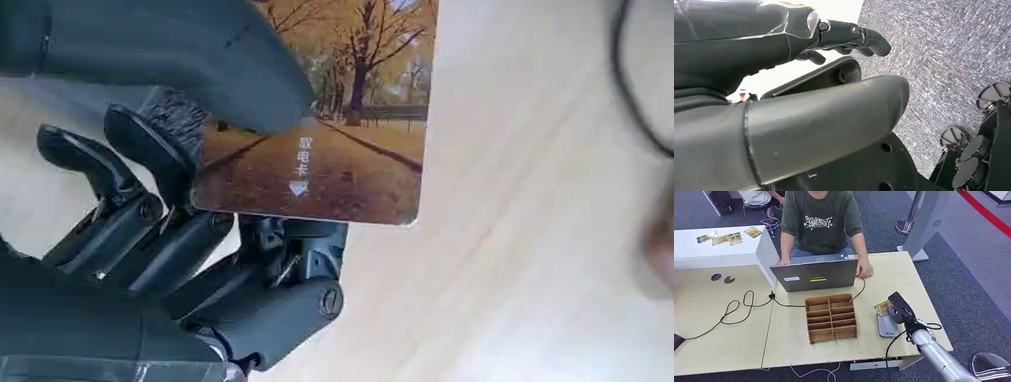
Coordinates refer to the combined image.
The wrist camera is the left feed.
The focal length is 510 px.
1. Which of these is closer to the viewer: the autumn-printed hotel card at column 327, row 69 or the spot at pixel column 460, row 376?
The autumn-printed hotel card at column 327, row 69.
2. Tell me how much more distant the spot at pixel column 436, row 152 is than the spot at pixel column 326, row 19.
About 9.8 centimeters.
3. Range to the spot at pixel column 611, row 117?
About 25.7 centimeters.
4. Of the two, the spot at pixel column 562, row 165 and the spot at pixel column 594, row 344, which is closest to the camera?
The spot at pixel column 562, row 165.
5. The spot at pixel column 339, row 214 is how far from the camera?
About 11.7 centimeters.
